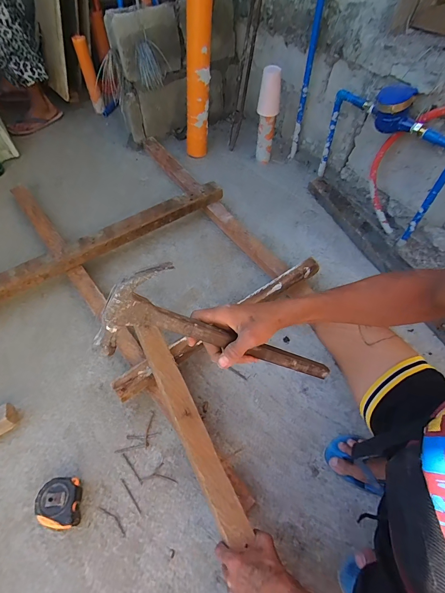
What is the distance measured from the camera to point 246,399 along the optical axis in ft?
2.396

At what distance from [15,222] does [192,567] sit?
1143 mm

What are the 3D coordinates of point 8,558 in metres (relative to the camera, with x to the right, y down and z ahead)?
(-0.406, 0.497, 0.571)

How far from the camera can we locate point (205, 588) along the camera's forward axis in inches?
21.55

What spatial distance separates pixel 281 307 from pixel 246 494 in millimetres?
414

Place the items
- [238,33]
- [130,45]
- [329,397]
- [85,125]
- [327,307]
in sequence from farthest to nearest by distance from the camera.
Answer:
[85,125], [238,33], [130,45], [329,397], [327,307]

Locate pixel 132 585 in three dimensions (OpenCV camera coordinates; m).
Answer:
(-0.164, 0.528, 0.550)

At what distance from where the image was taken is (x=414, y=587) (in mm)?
344

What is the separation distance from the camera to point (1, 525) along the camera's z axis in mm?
602

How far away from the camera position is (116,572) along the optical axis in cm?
56.0

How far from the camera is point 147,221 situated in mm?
961

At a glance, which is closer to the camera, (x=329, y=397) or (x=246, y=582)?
(x=246, y=582)

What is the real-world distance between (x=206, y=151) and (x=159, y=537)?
1.283 m

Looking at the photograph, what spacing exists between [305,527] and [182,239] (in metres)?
0.851

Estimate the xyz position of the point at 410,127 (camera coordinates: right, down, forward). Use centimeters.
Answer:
(50.1, -45.0, 80.2)

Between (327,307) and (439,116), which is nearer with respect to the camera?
(327,307)

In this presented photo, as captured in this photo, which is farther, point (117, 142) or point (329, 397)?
point (117, 142)

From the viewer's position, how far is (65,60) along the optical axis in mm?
1386

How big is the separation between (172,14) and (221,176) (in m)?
0.582

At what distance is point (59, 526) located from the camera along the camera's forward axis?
0.569 meters

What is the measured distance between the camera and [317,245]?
1.007 m

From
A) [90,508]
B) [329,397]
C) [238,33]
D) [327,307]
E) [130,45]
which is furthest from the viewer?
[238,33]

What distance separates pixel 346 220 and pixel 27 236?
1087 millimetres
